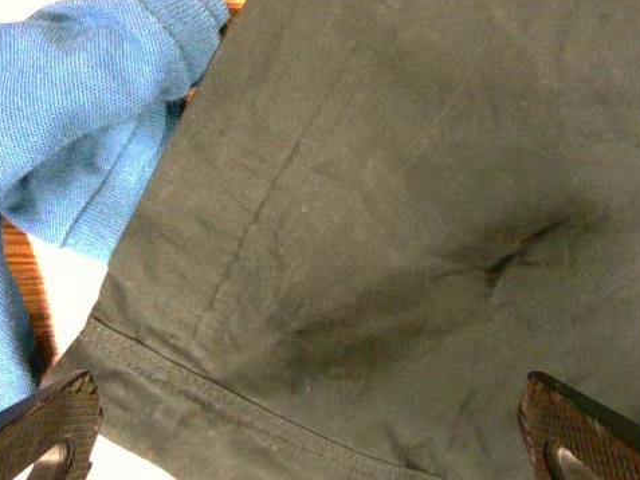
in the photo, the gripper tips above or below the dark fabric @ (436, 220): below
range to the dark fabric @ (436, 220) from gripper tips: 12.9cm
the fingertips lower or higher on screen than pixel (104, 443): higher
